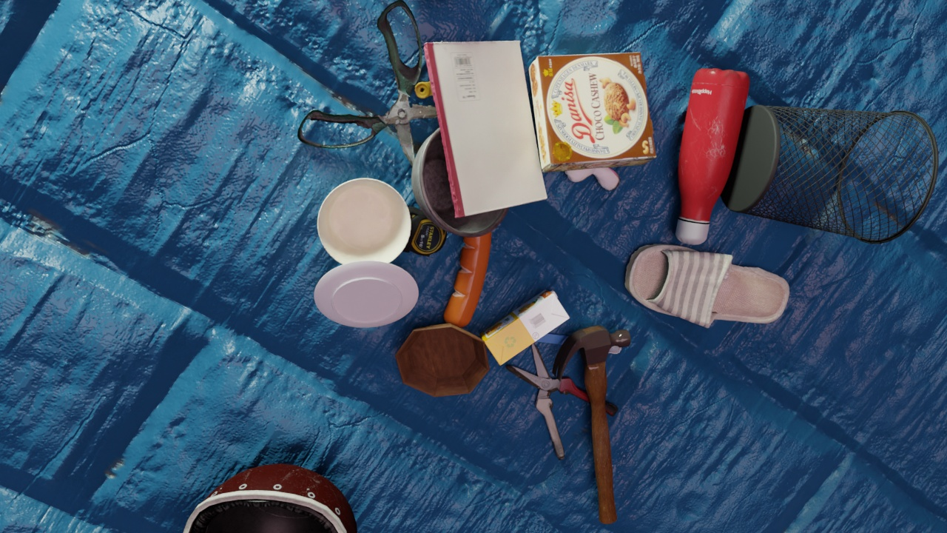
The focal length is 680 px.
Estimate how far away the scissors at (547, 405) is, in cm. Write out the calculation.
Opposite edges: (507, 365), (617, 410)
Actual size across the view ≈ 17.9 cm
Size in the image = √((617 - 507)² + (410 - 365)²) = 119 px
Depth = focal length × actual size / size in the image = 680 × 17.9 / 119 = 102.3 cm
